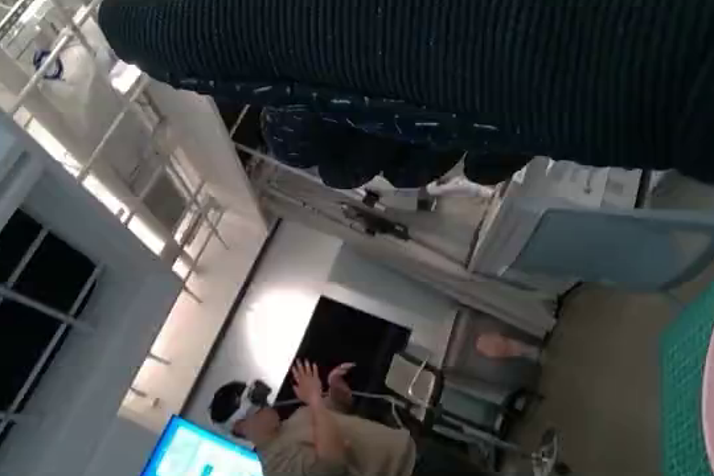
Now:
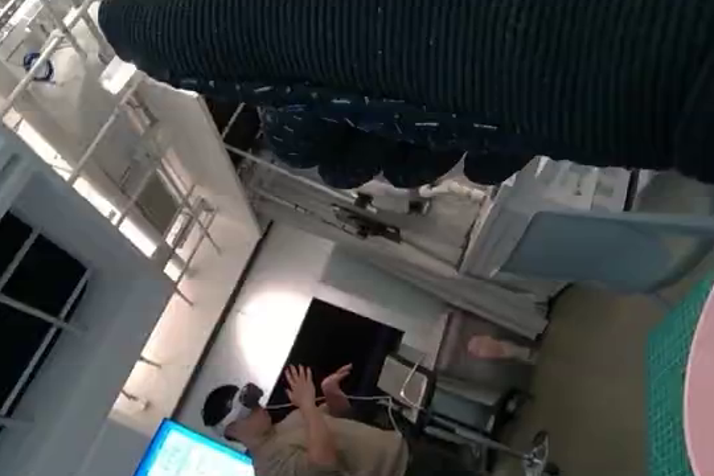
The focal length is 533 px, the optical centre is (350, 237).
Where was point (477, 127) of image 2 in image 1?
on the gripper
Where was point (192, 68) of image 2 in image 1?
on the gripper
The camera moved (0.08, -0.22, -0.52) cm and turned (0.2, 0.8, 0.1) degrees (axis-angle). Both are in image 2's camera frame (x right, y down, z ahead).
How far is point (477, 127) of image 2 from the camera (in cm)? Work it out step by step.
Match in image 1: it moves with the camera, so can't triangulate
Estimated depth ≈ 7.4 cm
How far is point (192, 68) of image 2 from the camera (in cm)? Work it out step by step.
Match in image 1: it moves with the camera, so can't triangulate
Estimated depth ≈ 8.4 cm
